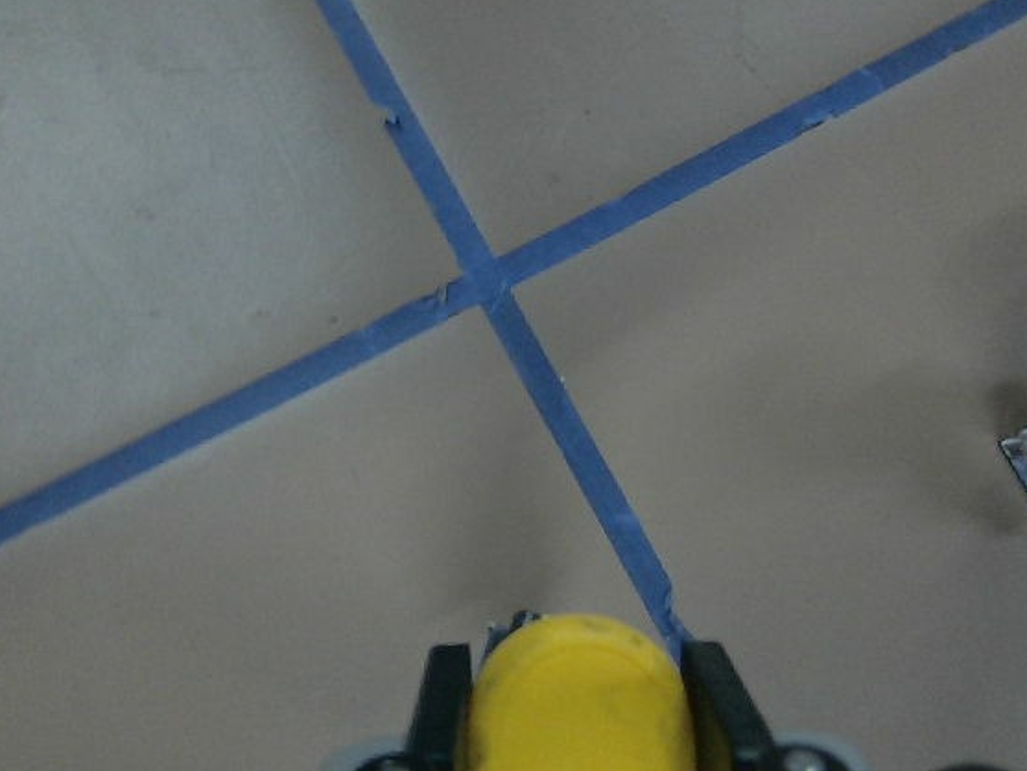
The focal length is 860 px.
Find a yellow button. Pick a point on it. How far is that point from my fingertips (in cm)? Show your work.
Where the fingertips would meet: pixel (574, 700), depth: about 16.0 cm
Yellow button: pixel (583, 747), depth: about 13.9 cm
Forward = object depth - fingertip depth = 13.9 - 16.0 = -2.1 cm
Right of the fingertips: about 0.0 cm
Down from the fingertips: about 0.0 cm
Total distance = sqrt(forward^2 + right^2 + down^2) = sqrt((-2.1)^2 + 0.0^2 + 0.0^2) = 2.1 cm
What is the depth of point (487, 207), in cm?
26.0
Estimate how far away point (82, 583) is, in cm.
24.6
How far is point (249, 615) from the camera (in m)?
0.245
